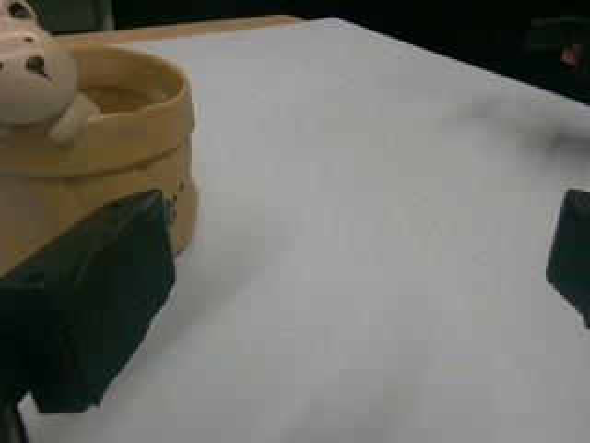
For point (x=41, y=120) versus point (x=386, y=146), the deeper object is point (x=386, y=146).
The camera is separated from point (x=24, y=239) by 14.8 centimeters.
Of point (x=485, y=320) and point (x=472, y=410), the one farther from the camera is point (x=485, y=320).
From the viewpoint of this photo, point (x=172, y=425) is 13.5 centimeters away.
As the crow flies, point (x=572, y=383) to point (x=386, y=146) is 21.0 centimeters.
The range from the camera to point (x=572, y=383) is 16.4 centimeters.
